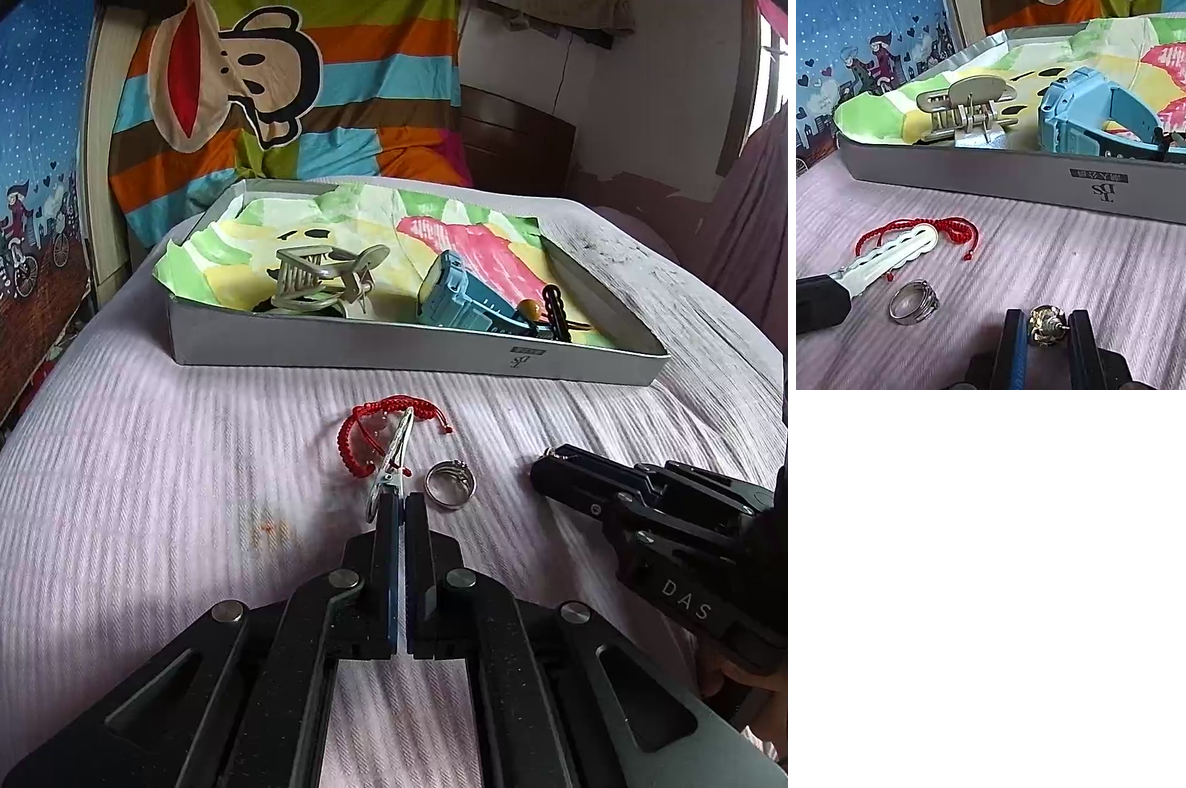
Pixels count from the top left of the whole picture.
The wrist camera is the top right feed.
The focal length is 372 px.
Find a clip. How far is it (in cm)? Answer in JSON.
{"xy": [889, 263], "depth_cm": 15.2}
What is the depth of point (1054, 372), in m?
0.11
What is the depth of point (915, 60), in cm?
93.4
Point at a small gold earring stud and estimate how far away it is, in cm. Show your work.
Pixel: (1046, 328)
Opposite edges: (1047, 305), (1047, 346)
Apparent size = 346 − 305 = 41 px
True size ≈ 1.4 cm
Distance from the camera = focal length × true size ÷ apparent size = 372 × 1.4 ÷ 41 = 12.7 cm
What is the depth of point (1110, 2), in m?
1.06
